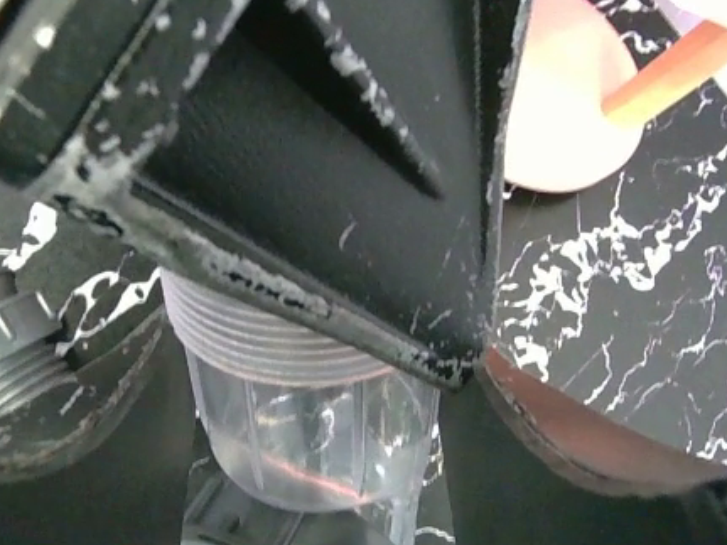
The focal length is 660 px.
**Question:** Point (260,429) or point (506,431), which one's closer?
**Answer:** point (506,431)

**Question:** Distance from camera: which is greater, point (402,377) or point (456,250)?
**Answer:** point (402,377)

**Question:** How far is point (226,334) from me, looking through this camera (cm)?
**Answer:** 11.2

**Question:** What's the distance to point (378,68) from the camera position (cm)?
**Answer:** 7.2

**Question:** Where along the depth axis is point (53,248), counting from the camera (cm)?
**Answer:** 33.5

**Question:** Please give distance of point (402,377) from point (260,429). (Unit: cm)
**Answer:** 2.9

